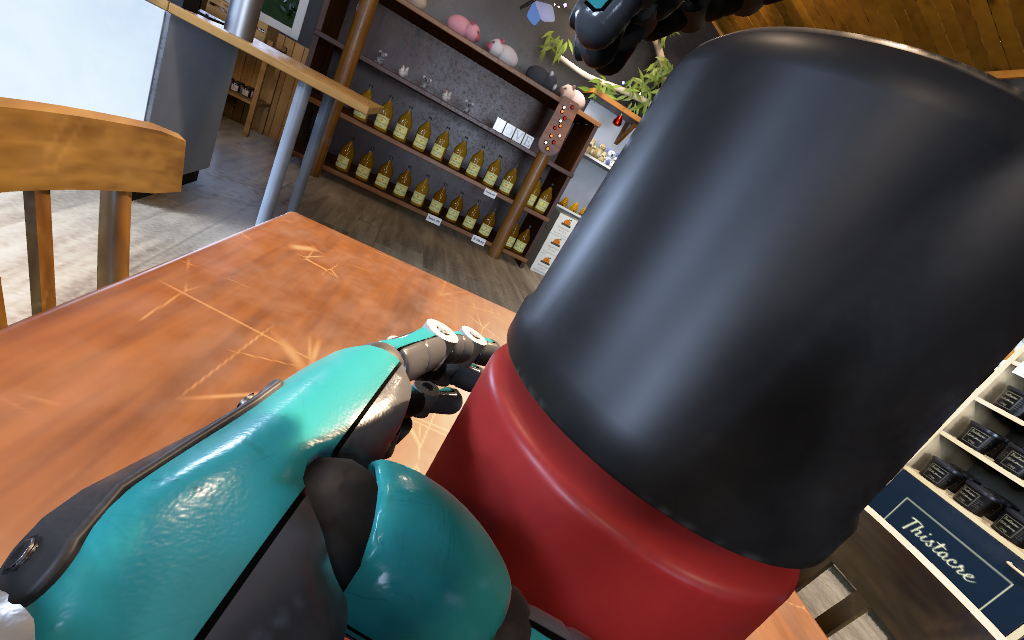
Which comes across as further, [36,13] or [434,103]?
[434,103]

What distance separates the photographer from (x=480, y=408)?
87 millimetres

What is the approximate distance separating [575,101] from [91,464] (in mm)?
4422

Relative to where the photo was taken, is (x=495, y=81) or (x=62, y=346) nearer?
(x=62, y=346)

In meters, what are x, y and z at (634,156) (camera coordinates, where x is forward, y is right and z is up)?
(0.073, 0.020, 0.027)

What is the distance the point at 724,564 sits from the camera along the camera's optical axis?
0.069 meters

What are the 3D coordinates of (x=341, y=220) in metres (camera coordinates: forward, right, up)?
(3.133, -1.229, 0.717)

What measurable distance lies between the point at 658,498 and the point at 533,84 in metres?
4.304

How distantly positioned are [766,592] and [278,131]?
515.0 centimetres

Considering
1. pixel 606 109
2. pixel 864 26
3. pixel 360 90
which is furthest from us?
pixel 606 109

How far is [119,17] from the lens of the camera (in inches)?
65.62

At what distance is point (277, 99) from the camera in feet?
13.585

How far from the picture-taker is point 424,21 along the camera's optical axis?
3.619m

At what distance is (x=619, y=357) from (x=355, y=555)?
0.141ft

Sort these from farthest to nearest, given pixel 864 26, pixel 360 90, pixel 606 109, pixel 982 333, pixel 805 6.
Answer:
1. pixel 606 109
2. pixel 360 90
3. pixel 805 6
4. pixel 864 26
5. pixel 982 333

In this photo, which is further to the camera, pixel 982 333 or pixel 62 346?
pixel 62 346

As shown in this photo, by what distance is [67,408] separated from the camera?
0.795 feet

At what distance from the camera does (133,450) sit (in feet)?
0.786

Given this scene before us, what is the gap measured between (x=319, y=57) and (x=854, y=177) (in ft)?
14.963

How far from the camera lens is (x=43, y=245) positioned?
1.532ft

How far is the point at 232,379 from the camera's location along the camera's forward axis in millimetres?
319

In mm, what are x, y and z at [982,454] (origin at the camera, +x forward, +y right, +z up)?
(1800, 1949, -557)

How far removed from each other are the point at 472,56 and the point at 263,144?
2067 mm
